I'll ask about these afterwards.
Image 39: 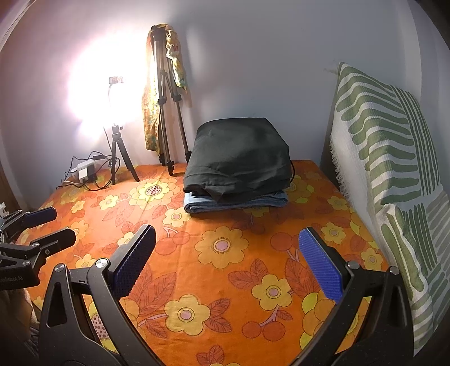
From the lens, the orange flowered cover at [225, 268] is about 27 cm away.
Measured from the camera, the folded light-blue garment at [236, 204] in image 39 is 39 cm away.
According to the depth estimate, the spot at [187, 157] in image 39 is 59 cm from the camera.
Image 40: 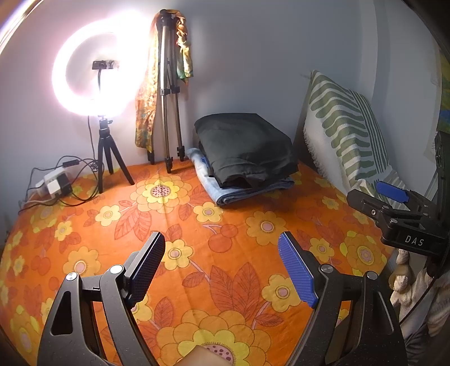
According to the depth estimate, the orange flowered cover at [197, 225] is 35 cm from the camera.
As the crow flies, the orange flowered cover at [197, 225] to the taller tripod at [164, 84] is 35 cm.
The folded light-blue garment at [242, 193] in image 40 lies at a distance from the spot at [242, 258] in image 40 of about 16 cm.
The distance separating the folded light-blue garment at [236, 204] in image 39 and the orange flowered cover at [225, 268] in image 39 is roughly 15 cm.
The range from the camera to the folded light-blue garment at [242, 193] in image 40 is 40 cm.
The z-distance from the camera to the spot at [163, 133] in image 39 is 48 cm.
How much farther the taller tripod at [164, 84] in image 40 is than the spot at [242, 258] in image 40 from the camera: 8 cm.
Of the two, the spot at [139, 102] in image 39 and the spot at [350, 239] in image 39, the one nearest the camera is the spot at [350, 239] in image 39.
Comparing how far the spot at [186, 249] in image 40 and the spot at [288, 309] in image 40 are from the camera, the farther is the spot at [186, 249] in image 40.
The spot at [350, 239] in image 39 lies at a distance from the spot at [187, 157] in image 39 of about 55 cm.
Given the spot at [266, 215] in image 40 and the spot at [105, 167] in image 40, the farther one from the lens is the spot at [105, 167] in image 40.
